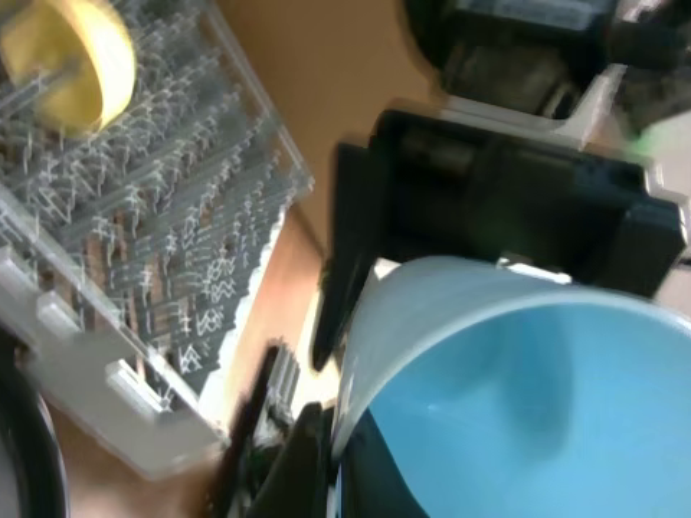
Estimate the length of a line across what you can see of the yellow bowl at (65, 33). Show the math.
True size ≈ 11.2 cm
Edge pixels: (6, 66), (134, 66)
Size in the image = 134 − 6 = 128 px
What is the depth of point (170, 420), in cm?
37.1
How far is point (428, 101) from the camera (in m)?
0.76
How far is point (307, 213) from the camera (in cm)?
90.6
